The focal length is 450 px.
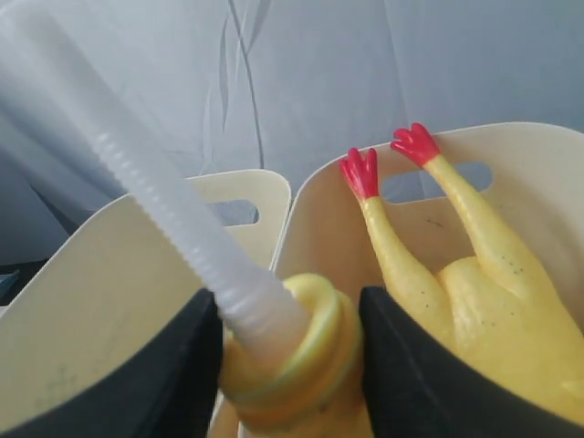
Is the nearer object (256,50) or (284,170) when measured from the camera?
(256,50)

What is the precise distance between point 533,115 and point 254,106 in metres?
0.279

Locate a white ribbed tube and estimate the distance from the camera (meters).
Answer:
(172, 220), 0.100 meters

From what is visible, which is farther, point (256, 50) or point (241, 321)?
point (256, 50)

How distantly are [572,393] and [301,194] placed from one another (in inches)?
7.06

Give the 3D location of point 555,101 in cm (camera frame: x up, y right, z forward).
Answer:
(9.2, 24.9, 42.7)

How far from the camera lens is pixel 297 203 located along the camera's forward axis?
289 millimetres

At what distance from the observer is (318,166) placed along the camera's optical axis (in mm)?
520

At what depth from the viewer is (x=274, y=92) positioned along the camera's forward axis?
471mm

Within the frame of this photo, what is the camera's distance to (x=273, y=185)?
0.336 metres

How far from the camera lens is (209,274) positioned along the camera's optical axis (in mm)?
100

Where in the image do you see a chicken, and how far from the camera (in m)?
(301,373), 0.094 m

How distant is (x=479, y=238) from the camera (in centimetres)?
27.0

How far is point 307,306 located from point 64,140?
2.338ft

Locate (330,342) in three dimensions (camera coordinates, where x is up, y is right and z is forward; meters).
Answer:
(-0.031, 0.009, 0.098)

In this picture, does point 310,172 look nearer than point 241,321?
No

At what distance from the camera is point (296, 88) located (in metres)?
0.464

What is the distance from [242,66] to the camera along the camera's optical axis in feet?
1.508

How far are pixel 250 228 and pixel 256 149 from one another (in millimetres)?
162
